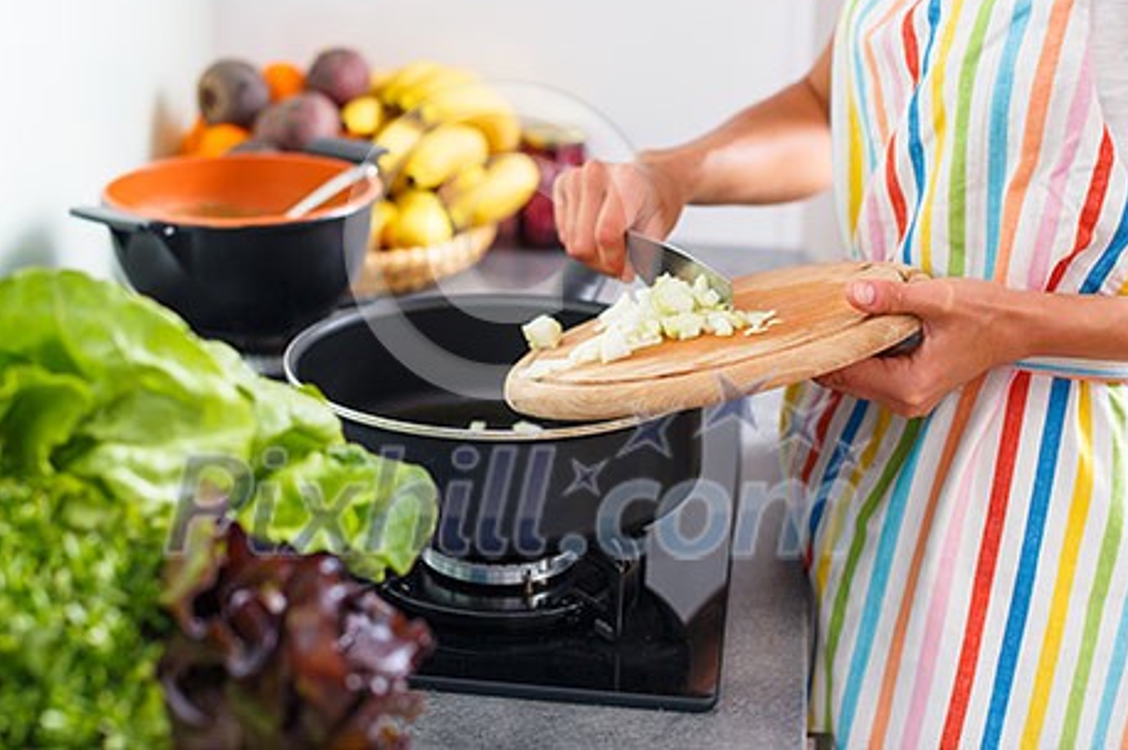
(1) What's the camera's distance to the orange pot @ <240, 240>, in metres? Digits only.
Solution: 1.94
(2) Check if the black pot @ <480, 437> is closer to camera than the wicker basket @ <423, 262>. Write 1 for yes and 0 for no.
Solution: 1
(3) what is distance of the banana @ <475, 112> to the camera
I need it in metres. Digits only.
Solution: 2.37
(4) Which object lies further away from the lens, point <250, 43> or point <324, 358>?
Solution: point <250, 43>
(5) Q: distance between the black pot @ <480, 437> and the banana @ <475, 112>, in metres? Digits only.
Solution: 0.85
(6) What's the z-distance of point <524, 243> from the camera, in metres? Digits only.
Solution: 2.46
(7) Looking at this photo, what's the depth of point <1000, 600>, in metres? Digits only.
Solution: 1.75
